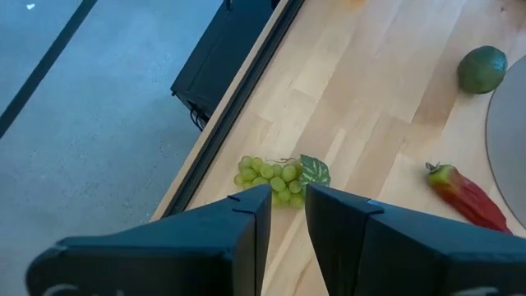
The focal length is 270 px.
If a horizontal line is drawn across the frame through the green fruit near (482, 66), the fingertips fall below it.
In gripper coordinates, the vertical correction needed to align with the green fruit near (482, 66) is 4.0 cm up.
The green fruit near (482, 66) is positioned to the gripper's right.
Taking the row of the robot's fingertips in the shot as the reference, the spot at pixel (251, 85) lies above it.
